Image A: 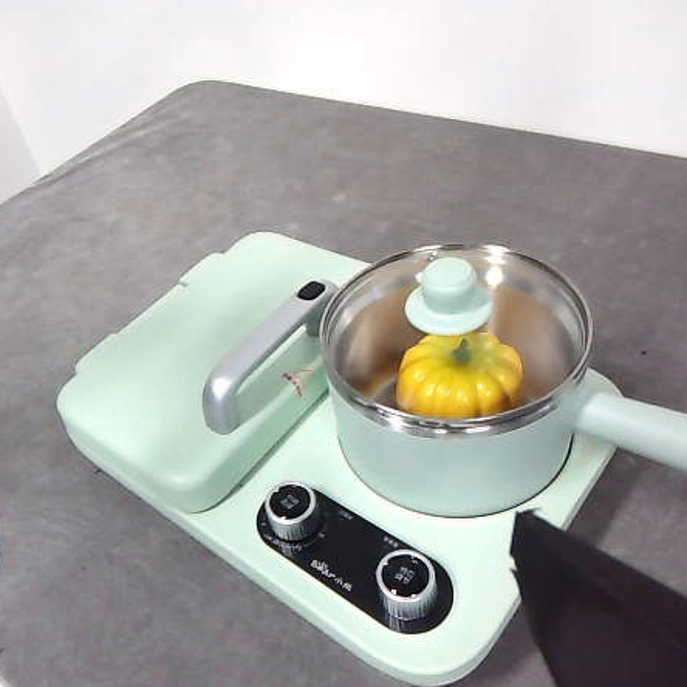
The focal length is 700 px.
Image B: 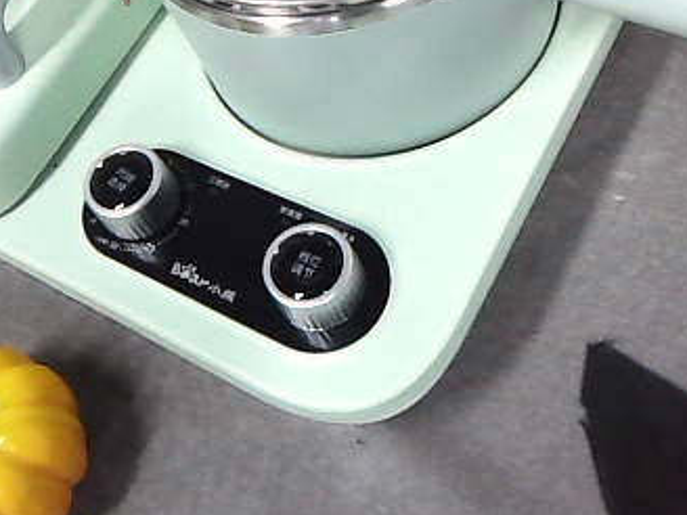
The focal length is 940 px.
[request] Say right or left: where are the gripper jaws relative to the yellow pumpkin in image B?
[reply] Right
